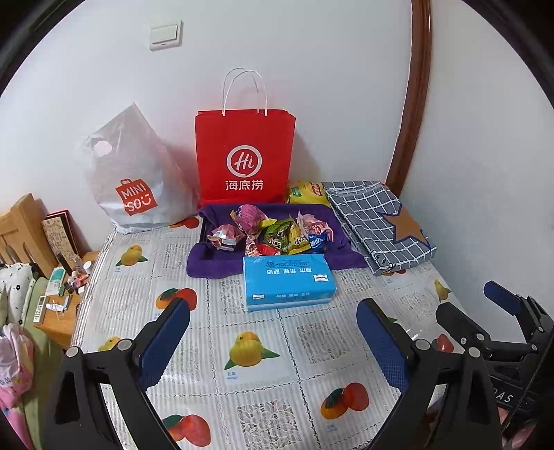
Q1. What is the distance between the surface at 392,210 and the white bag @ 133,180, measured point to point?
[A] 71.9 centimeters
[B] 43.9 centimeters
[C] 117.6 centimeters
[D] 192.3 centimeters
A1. A

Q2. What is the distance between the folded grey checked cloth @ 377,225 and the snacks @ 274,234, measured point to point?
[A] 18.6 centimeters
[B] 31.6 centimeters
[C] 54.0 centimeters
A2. B

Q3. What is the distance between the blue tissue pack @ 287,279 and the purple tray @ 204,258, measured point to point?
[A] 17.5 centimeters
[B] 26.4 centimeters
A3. A

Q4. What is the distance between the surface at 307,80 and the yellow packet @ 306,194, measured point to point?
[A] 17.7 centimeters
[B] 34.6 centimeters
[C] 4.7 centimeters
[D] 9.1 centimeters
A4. B

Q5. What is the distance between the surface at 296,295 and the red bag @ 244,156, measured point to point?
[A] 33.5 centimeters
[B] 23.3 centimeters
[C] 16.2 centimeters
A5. A

